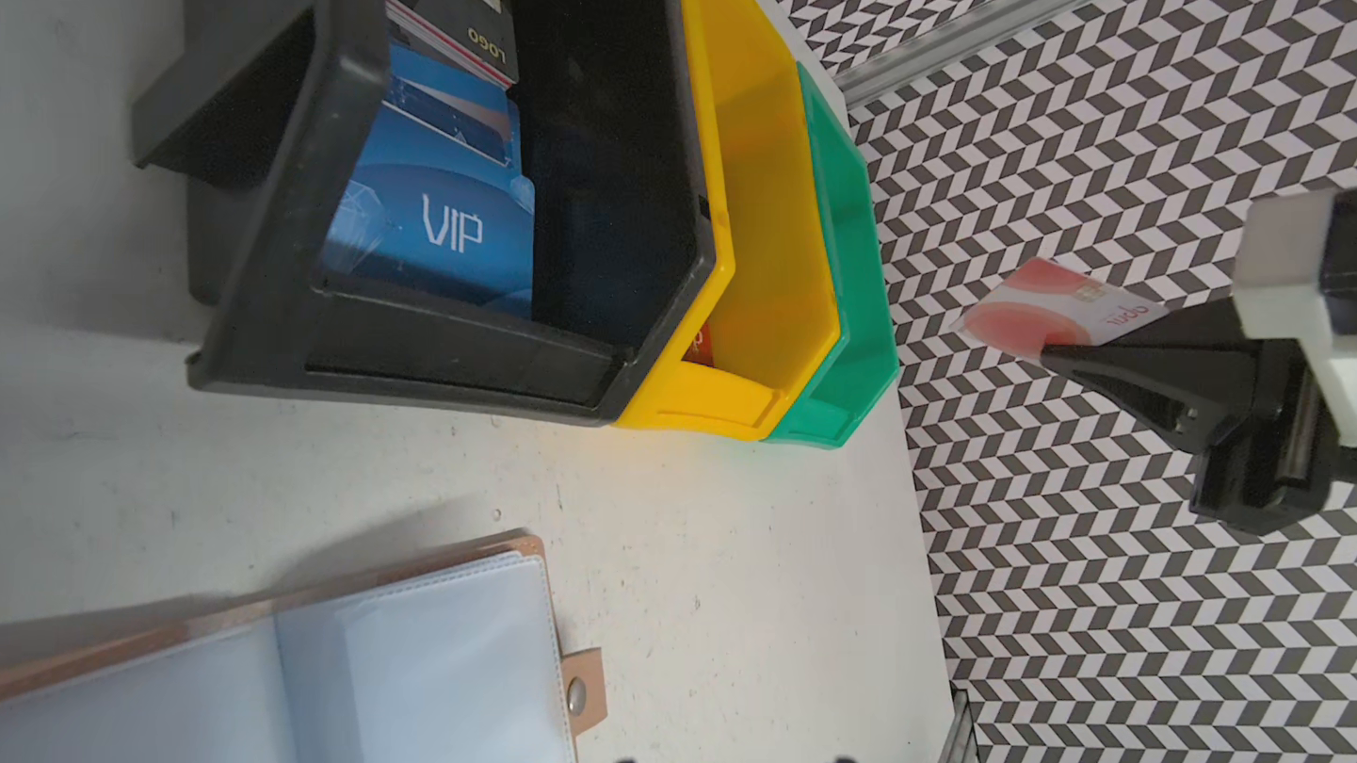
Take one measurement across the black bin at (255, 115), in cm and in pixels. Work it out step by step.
True span ≈ 14.6 cm
Opposite edges: (133, 117), (694, 117)
Apparent span = 694 − 133 = 561 px
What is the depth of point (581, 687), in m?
0.200
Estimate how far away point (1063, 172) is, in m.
0.740
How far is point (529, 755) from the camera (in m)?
0.194
